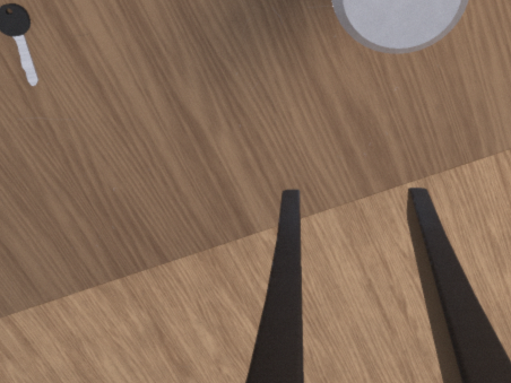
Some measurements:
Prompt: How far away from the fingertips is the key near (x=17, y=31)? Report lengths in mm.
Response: ~345 millimeters

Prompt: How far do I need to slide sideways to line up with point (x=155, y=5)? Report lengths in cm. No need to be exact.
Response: left 9 centimeters

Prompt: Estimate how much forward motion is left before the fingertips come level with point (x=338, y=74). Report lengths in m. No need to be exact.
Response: ~0.29 meters

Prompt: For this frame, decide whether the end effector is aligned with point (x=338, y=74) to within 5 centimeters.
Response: nope

